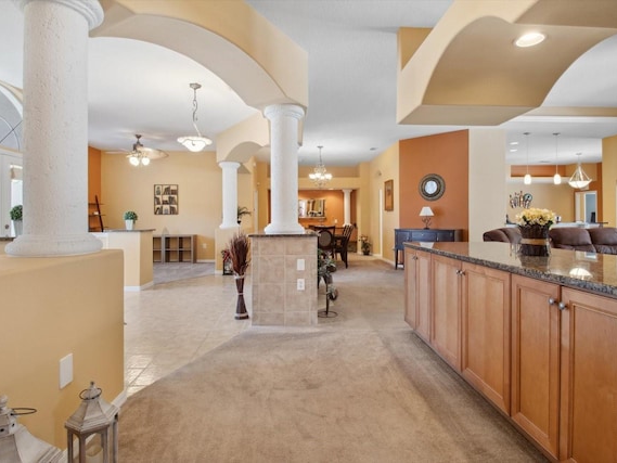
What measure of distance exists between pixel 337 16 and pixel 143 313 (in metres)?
3.81

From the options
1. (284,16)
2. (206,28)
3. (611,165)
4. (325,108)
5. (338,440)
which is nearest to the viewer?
(338,440)

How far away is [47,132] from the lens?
68.8 inches

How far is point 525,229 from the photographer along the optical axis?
2.32 meters

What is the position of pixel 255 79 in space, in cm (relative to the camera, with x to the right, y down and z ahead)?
(-49, -141, 334)

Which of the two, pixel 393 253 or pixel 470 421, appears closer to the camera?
pixel 470 421

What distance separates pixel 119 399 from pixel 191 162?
784 cm

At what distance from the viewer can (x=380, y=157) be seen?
10.1 meters

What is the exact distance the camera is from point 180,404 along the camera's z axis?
2.10 meters

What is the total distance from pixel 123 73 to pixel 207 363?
12.2ft

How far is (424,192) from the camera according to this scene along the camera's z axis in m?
7.93

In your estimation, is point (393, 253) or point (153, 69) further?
point (393, 253)

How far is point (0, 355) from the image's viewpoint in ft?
4.04

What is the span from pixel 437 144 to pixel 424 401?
21.8 ft

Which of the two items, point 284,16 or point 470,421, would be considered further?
point 284,16

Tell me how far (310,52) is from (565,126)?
5.77 meters

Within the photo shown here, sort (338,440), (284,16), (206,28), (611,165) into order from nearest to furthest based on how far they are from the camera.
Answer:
(338,440), (206,28), (284,16), (611,165)

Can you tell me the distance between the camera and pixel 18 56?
154 inches

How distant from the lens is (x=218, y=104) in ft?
18.4

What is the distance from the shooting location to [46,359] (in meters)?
1.47

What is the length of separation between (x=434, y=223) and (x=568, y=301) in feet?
22.0

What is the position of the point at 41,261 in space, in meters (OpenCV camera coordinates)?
(-1.16, 0.13, 1.56)

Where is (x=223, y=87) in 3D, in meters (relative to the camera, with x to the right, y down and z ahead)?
(-1.15, -1.97, 4.90)
